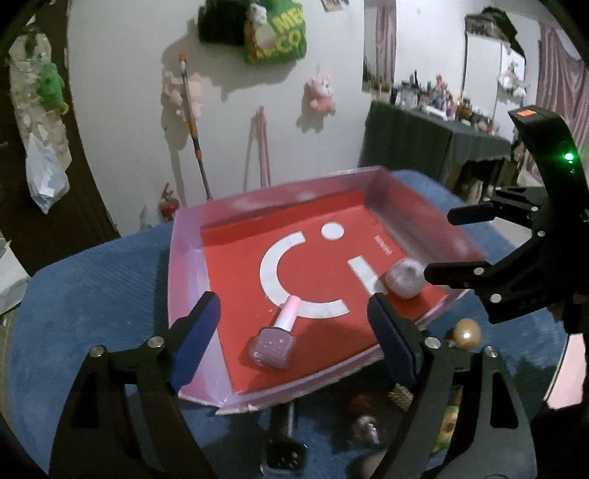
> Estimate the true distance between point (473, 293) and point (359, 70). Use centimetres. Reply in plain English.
Looks like 147.3 cm.
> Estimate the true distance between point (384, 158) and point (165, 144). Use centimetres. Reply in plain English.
Looks like 135.8 cm.
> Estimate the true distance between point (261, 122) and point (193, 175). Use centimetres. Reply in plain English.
Looks like 49.9 cm.
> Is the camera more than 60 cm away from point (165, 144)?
Yep
